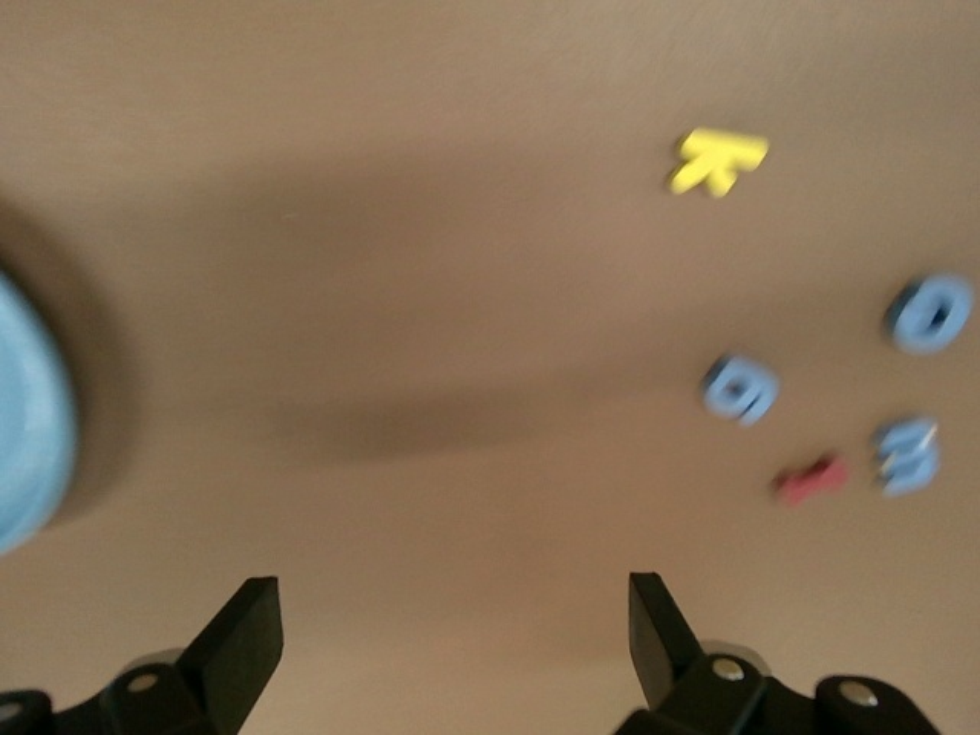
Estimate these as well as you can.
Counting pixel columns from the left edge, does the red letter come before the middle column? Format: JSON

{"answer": "no"}

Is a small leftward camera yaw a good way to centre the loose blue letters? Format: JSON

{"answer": "no"}

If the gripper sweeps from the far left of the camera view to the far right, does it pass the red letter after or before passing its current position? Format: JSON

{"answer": "after"}

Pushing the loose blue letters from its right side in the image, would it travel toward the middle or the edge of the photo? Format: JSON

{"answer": "the middle"}

